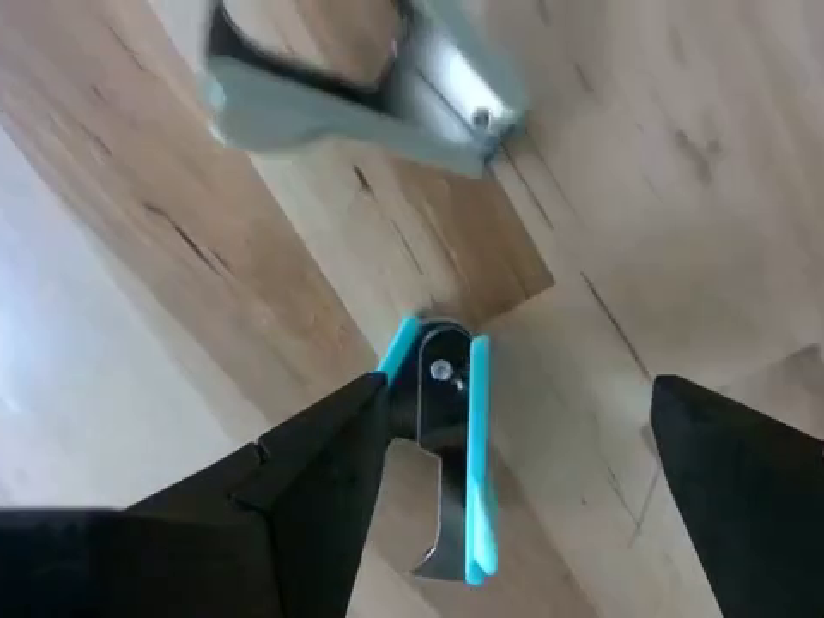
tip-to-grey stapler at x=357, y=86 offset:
left: 31 mm / up: 60 mm / forward: 10 mm
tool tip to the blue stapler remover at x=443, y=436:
23 mm
